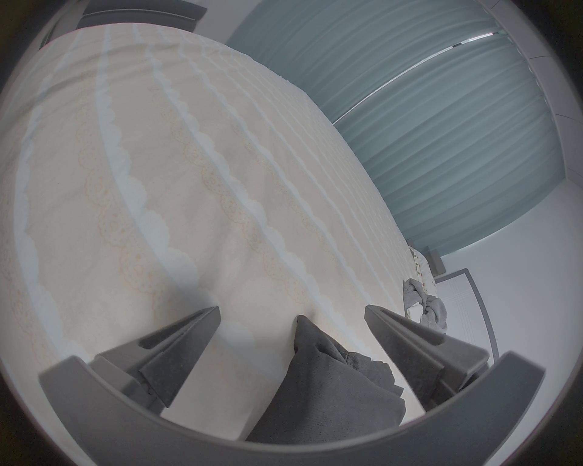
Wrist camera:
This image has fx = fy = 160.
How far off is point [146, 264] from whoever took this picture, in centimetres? Around 6.5 centimetres.
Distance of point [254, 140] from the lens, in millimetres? Depth: 181 millimetres.
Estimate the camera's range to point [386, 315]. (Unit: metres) I'd say 0.071 metres.
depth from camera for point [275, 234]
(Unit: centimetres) About 14.1 centimetres from the camera.
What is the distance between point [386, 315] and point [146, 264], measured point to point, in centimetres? roughly 13.2 centimetres
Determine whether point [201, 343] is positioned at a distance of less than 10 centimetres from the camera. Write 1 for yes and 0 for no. 1
